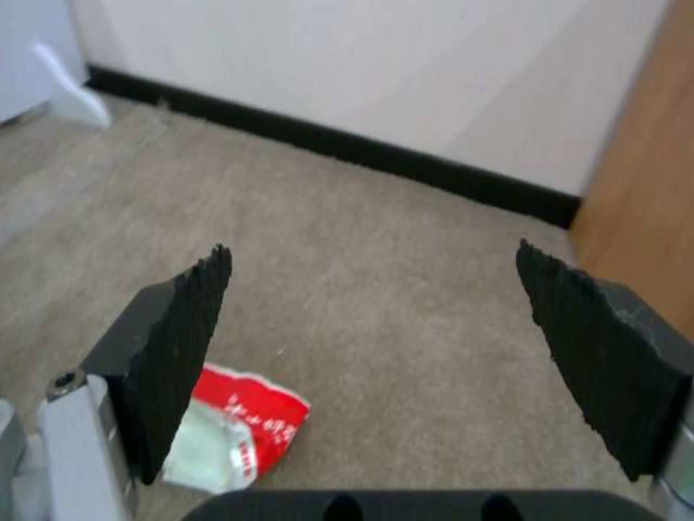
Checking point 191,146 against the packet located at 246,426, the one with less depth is the packet located at 246,426.
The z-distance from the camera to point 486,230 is 66.1 centimetres.
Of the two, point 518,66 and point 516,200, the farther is point 516,200.
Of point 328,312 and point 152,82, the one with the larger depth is point 152,82.
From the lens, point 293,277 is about 53.5 centimetres away.
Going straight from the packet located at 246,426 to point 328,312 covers 19.6 centimetres.
